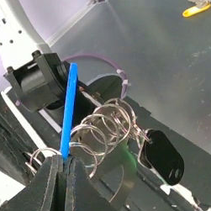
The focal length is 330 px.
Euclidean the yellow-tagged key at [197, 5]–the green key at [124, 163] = 0.499 m
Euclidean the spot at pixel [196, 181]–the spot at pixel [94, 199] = 0.341 m
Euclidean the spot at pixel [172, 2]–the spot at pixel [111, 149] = 0.544 m
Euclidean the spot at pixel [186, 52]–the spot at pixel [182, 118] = 0.134 m
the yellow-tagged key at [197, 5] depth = 0.620 m
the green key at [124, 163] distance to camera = 0.197 m
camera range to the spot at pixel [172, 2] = 0.666 m
